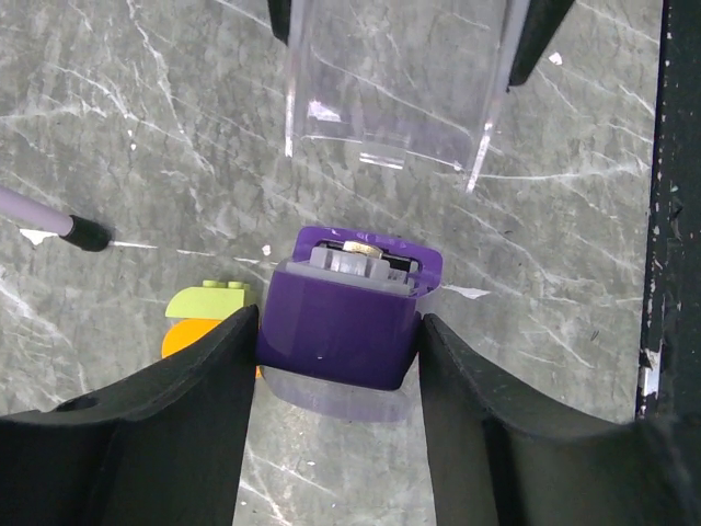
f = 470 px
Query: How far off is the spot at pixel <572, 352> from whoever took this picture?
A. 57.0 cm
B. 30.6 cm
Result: B.
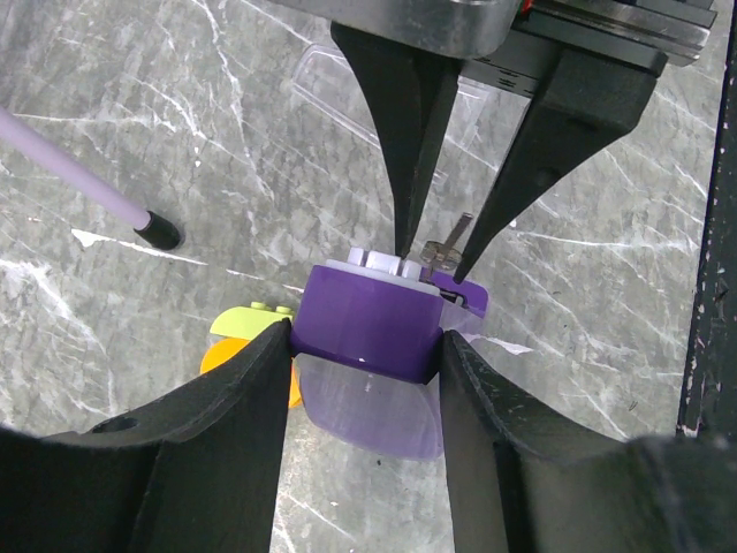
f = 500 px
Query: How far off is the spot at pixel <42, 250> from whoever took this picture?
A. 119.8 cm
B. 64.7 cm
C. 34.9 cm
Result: C.
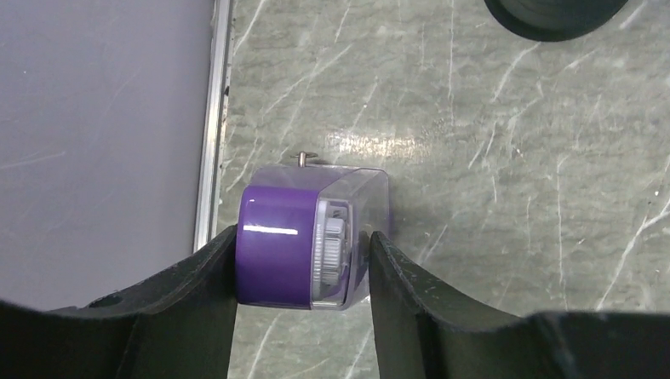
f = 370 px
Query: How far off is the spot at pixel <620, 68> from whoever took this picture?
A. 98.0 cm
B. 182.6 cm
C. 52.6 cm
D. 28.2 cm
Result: D.
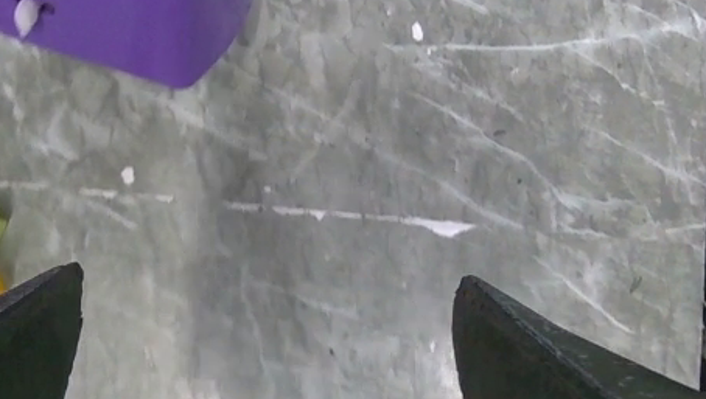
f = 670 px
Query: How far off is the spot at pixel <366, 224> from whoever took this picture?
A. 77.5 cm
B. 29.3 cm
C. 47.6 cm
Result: B.
